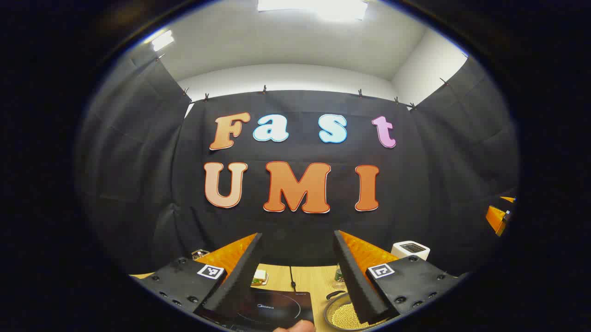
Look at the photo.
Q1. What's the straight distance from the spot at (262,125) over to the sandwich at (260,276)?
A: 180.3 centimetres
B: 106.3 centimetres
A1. B

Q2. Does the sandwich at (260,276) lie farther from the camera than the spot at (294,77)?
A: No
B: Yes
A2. A

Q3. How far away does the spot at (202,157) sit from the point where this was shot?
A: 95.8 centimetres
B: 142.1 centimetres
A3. A

